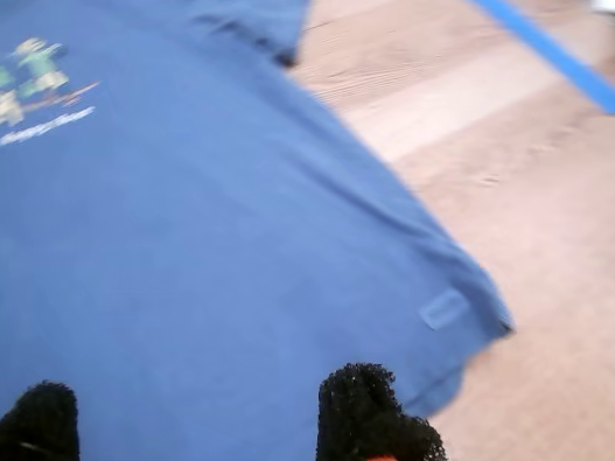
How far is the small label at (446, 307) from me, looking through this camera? 0.297 metres
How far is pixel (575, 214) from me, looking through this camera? 0.350 metres
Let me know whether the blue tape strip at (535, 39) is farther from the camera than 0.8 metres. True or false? False
